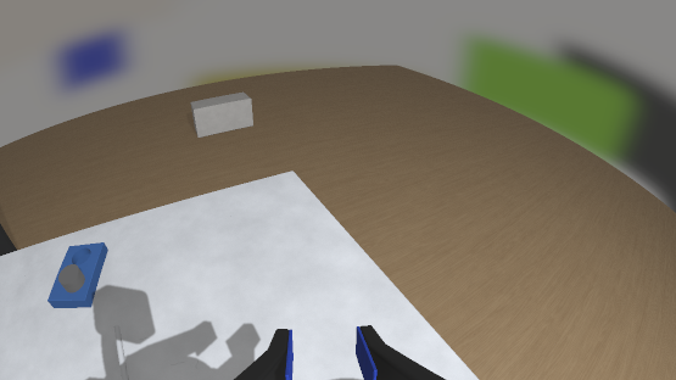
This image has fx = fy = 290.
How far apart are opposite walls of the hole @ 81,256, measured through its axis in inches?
1.2
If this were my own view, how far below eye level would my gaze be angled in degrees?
35
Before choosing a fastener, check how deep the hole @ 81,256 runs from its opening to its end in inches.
0.4
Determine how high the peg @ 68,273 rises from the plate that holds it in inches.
0.6
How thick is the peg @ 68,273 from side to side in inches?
1.2
